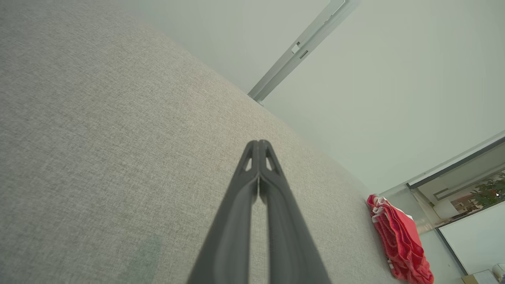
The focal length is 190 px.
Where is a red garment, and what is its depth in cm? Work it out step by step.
Position in the image: (393, 223)
Endpoints: (383, 246), (417, 233)
Span in the image = √((417 - 383)² + (246 - 233)²) = 36 px
True span ≈ 7.5 cm
Depth = focal length · true span / span in the image = 190 · 7.5 / 36 = 39.6 cm
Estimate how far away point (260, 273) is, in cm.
19.4
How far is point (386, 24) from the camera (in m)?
0.606
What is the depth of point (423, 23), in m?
0.596
